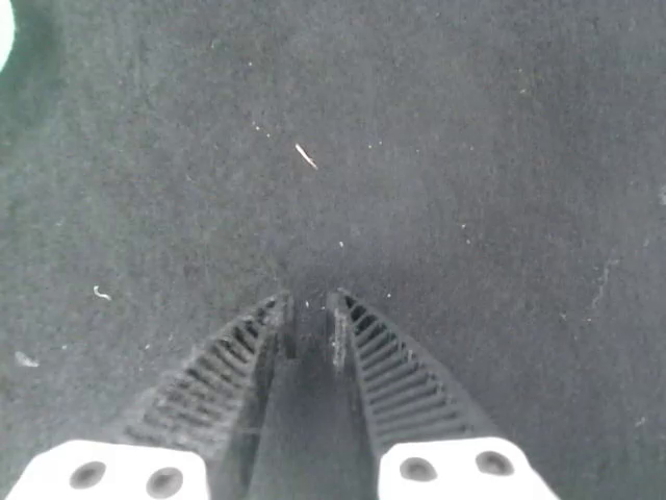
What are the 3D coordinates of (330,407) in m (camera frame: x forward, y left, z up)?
(0.138, -0.001, -0.048)

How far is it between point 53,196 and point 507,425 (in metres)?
0.150

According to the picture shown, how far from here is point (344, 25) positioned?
147 mm

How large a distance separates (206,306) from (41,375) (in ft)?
0.161

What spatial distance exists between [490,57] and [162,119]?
0.103 m

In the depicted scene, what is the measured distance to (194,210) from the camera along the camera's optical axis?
0.140m

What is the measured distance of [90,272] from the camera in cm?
13.7

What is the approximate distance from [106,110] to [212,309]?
0.218 feet

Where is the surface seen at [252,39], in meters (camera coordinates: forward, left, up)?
(0.145, 0.023, 0.062)

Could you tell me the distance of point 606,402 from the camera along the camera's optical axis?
14.4 centimetres

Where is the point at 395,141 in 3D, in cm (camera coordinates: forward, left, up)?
(14.6, -2.2, 3.2)

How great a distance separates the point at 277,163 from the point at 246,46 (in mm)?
37

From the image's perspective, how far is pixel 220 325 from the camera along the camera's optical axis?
0.139 m

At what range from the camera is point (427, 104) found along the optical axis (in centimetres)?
14.8

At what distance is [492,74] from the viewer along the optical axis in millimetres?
150

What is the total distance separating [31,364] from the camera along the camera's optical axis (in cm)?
13.4

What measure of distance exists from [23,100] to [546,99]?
159mm

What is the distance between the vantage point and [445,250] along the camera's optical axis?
5.70 inches
